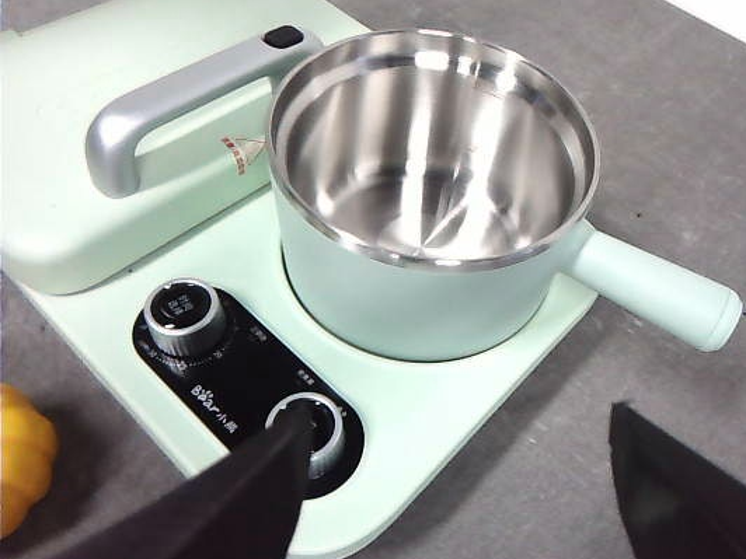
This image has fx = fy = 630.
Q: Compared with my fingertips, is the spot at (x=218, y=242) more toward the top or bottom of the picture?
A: Top
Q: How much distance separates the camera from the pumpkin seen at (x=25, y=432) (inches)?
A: 11.4 inches
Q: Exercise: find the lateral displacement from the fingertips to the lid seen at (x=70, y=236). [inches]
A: 7.2 inches to the left
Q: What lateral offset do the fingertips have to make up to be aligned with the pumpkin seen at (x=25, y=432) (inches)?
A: 7.8 inches to the left
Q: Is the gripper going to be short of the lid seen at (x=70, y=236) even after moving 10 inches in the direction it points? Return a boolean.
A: False
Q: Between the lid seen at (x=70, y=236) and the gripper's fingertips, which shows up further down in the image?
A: The gripper's fingertips
